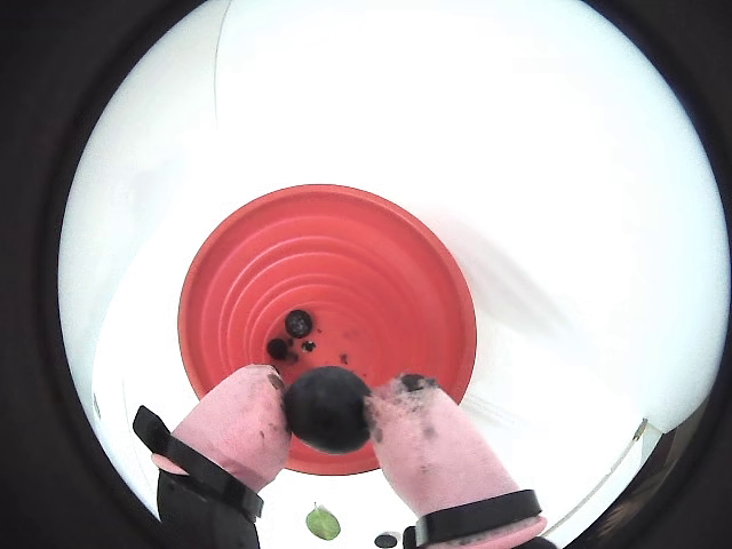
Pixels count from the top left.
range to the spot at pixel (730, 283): 14 cm
